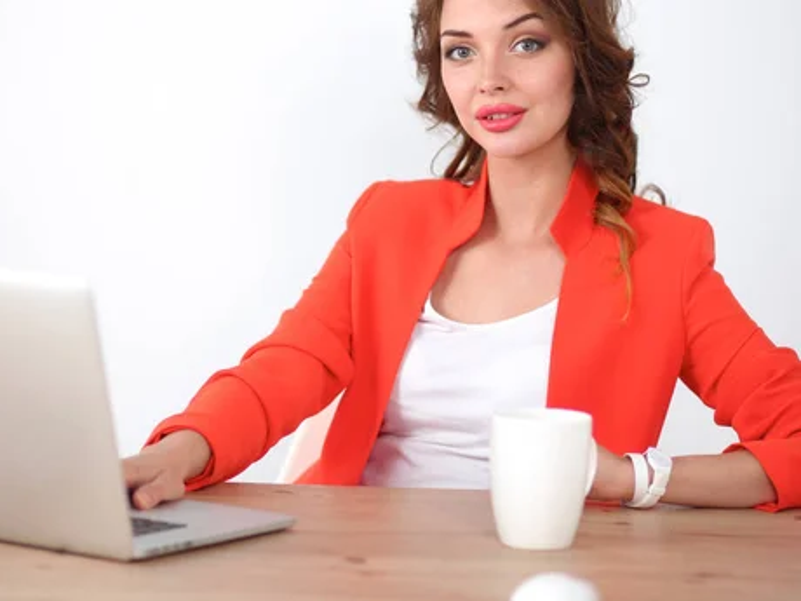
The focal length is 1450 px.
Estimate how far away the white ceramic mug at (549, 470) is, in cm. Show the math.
Opposite edges: (542, 408), (542, 550)
True size ≈ 12.2 cm
Apparent size = 550 − 408 = 142 px
Depth = focal length × true size / apparent size = 1450 × 12.2 / 142 = 124.6 cm
